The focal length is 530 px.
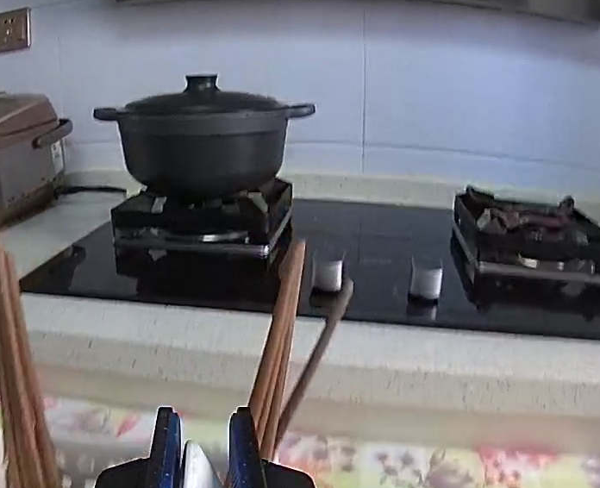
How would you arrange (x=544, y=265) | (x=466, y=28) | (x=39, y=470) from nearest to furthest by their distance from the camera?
(x=39, y=470)
(x=544, y=265)
(x=466, y=28)

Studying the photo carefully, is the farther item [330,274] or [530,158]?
[530,158]

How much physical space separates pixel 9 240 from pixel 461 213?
2.176 feet

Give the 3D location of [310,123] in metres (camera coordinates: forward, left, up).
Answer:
(0.973, -0.024, 0.222)

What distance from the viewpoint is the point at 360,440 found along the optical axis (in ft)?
1.547

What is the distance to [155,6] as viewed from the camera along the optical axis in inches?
36.50

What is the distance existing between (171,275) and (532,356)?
391mm

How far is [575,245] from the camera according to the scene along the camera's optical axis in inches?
24.11

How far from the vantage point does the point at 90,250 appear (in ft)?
2.136

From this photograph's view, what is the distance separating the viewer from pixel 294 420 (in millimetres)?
474

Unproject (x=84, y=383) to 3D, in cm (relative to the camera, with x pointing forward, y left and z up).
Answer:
(49.4, 21.6, -14.0)

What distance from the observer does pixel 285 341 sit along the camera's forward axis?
230mm

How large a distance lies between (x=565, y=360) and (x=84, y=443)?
407 mm

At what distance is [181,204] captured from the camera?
0.677 meters

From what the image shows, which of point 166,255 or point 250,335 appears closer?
point 250,335

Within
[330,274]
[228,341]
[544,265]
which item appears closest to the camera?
[228,341]

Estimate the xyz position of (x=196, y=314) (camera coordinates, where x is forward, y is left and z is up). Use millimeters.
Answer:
(503, 99, -68)

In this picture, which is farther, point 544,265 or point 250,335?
point 544,265

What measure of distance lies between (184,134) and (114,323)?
25.1 centimetres

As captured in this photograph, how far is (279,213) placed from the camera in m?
0.703

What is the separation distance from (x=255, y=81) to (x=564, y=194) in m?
0.627

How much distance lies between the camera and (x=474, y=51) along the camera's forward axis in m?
0.894

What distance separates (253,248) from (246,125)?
0.495 ft
